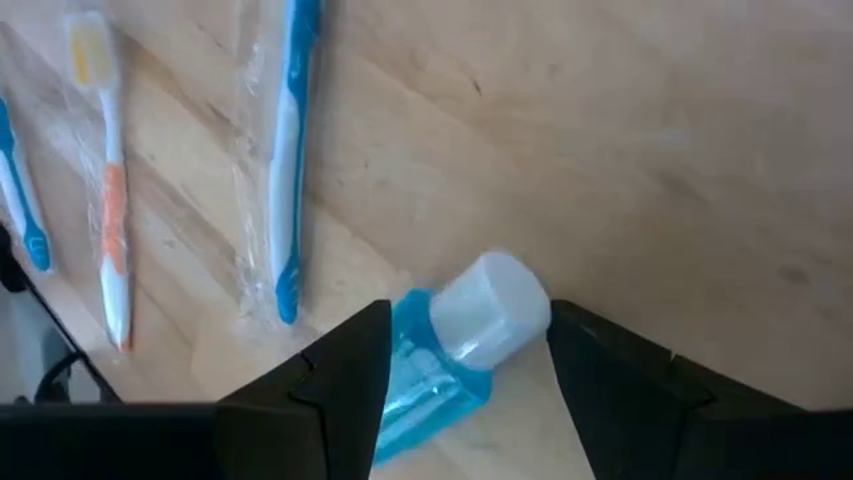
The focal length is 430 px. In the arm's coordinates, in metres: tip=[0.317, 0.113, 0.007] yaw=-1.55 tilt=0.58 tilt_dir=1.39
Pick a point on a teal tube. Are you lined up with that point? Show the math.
Teal tube: at (459, 339)
Going straight down, the gripper lands at: (470, 315)
Gap right in the picture ≈ 0.000 m
Gap up in the picture ≈ -0.004 m
Picture right, in the arm's axes = (cos(yaw), sin(yaw)) = (cos(-1.55), sin(-1.55)) = (0.021, -1.000)
Picture up, in the arm's axes = (-sin(yaw), cos(yaw)) = (1.000, 0.021)
Move = gap right · picture right + gap up · picture up = 0.000 · (0.021, -1.000) + (-0.004) · (1.000, 0.021) = (-0.004, 0.000) m
New position = tip + move = (0.317, 0.113) + (-0.004, 0.000) = (0.313, 0.113) m
Length of the move = √((-0.004)² + 0.000²) = 0.004 m
Lined up (within 0.02 m)? 0.004 < 0.02, so yes
